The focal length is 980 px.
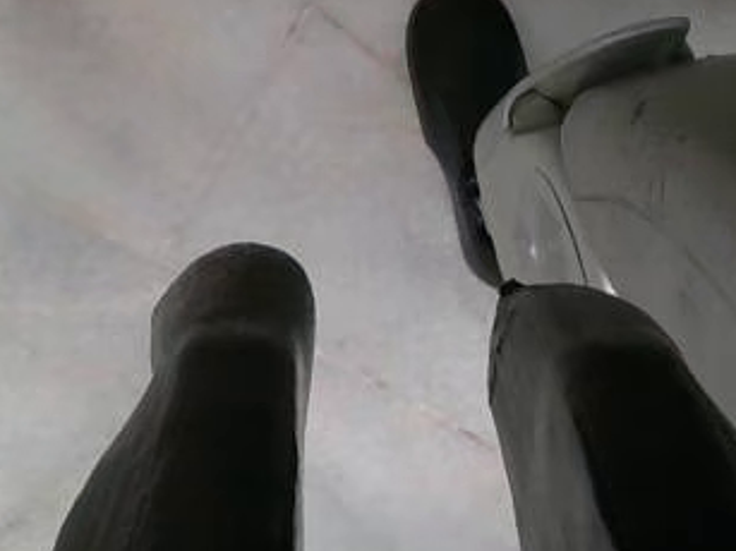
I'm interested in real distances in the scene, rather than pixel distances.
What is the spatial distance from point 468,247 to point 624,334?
545 mm

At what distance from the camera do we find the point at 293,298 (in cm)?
9.1

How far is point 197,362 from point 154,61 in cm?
56.0

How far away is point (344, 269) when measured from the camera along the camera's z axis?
641 mm

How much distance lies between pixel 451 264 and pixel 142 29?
24.9cm

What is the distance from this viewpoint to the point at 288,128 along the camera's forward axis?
0.616 m

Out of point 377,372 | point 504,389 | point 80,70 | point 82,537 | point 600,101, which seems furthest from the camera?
point 377,372

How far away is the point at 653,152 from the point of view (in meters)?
0.181

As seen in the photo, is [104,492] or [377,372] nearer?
[104,492]

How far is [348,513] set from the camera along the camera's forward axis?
2.259 ft

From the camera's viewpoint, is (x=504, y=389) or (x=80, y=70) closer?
(x=504, y=389)

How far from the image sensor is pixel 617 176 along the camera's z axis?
0.646ft

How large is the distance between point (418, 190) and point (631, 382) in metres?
0.555

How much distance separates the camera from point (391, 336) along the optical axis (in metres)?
0.654

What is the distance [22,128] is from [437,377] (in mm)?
319

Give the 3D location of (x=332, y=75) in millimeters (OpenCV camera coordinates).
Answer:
(-23, -127, 607)

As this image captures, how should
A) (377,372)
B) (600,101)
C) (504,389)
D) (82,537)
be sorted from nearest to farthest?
1. (82,537)
2. (504,389)
3. (600,101)
4. (377,372)

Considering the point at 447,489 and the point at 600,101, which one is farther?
the point at 447,489

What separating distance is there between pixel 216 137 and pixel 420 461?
259 millimetres

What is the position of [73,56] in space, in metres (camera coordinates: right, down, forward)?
(-0.188, -0.140, 0.603)

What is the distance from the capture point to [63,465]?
68.0cm

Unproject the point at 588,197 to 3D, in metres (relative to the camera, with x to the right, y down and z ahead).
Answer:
(0.048, -0.017, 0.216)

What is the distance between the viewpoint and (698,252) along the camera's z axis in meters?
0.157
